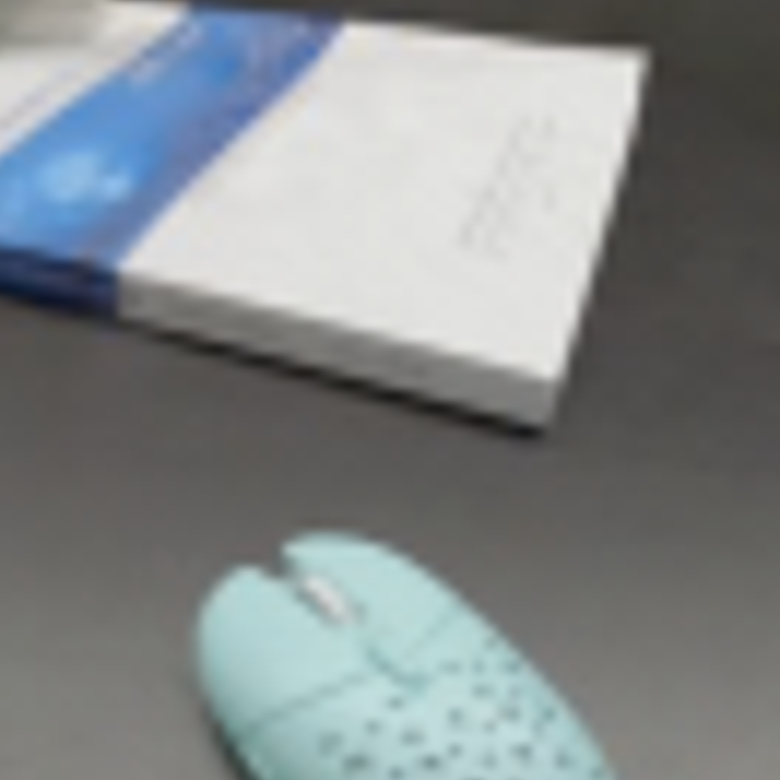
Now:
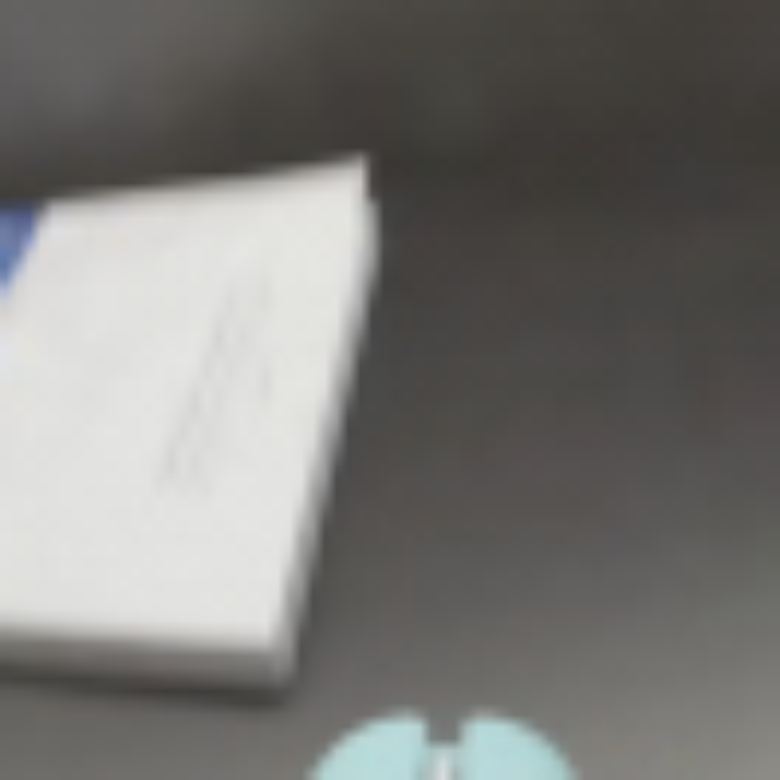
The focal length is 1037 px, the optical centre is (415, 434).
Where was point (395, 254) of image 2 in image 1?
[654, 134]
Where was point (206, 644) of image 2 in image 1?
[498, 371]
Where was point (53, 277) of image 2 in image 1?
[356, 72]
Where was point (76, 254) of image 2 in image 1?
[377, 59]
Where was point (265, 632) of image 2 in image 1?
[549, 376]
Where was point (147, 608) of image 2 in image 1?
[446, 333]
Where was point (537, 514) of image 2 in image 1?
[760, 357]
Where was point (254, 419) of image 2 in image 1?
[542, 218]
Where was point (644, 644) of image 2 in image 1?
out of view
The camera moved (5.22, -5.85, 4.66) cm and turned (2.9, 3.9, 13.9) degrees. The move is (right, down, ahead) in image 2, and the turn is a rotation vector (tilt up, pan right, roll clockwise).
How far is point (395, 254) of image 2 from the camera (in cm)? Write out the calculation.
Same point in image 1: (654, 134)
Lens distortion: too large to triangulate
Estimated depth ~ 43.9 cm
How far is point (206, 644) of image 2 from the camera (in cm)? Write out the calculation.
Same point in image 1: (498, 371)
Lens distortion: small
Corrected for the turn = (498, 371) rotated by (-2.9, -3.9, -13.9) degrees = (417, 414)
Disparity in y = 414 - 644 = -230 px
Pixels from centre = 414 - 434 = -20 px
Depth = (focal length * move down - pixels from centre * move ahead) / disparity = (1037 * (-5.85) - (-20) * 4.66) / (-230) = (-6066.45 - (-93.2)) / (-230) = -5973.25 / (-230) = 26.0 cm
